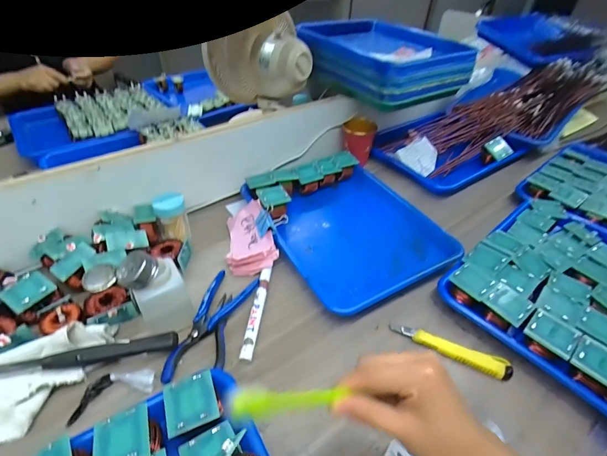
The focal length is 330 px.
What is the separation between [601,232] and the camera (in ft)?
1.80

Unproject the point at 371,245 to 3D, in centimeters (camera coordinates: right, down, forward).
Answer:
(11.4, 3.0, 55.2)

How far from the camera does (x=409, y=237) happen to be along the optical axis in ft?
1.82

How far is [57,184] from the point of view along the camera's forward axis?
443 millimetres

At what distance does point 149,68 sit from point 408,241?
1426mm

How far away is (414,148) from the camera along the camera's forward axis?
696 mm

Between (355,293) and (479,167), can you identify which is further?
(479,167)

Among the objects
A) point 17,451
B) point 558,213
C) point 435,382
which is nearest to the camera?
point 435,382

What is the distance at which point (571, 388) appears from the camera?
1.166 feet

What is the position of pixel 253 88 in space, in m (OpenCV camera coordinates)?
(-0.104, -0.290, 0.693)

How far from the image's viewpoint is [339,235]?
56.9 centimetres

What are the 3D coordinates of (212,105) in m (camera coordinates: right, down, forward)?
(-0.241, -0.322, 0.876)

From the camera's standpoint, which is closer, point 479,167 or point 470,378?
point 470,378

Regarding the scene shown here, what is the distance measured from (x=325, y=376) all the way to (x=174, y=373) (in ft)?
0.55

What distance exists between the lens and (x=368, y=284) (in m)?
0.48

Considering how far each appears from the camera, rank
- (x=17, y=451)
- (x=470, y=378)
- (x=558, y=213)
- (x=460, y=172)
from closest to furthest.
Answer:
(x=17, y=451), (x=470, y=378), (x=558, y=213), (x=460, y=172)

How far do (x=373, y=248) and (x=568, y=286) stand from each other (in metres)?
0.26

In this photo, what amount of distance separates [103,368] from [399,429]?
0.33m

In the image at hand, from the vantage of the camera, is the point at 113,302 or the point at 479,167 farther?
the point at 479,167

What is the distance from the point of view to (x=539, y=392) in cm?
37.2

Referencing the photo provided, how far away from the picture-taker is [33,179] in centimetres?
42.3

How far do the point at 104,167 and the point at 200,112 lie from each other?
1.412 ft

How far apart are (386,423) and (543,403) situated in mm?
267
